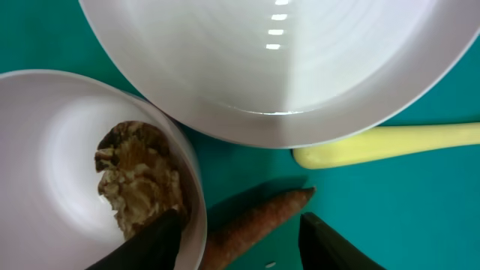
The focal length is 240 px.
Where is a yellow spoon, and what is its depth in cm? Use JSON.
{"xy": [385, 142], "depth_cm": 13.0}
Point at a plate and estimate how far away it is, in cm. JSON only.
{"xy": [279, 73], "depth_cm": 12.9}
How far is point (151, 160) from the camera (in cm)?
12.2
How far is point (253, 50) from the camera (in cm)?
12.7
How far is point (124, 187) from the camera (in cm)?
12.4
